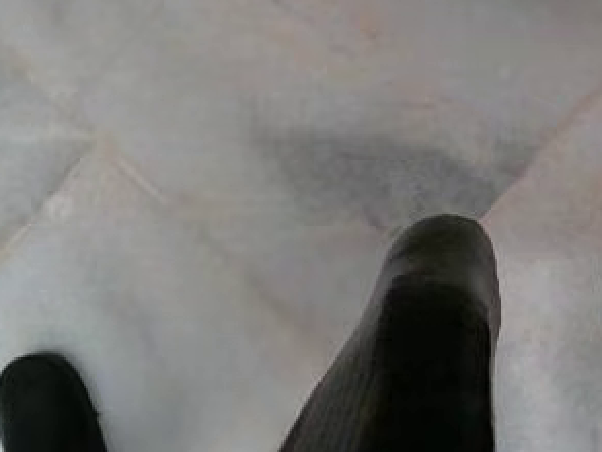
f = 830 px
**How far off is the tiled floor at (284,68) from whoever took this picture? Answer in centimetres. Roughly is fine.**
The camera is 68 centimetres from the tiled floor at (284,68).

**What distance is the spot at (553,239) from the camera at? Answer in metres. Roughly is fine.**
It's roughly 0.63 metres from the lens.

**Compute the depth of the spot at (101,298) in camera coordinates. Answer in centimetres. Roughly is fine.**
Maybe 69 centimetres.

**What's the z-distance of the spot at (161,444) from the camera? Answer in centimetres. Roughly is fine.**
67 centimetres.

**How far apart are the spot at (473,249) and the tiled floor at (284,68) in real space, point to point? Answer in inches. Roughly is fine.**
It's about 24 inches.

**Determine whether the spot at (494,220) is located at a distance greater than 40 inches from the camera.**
nope

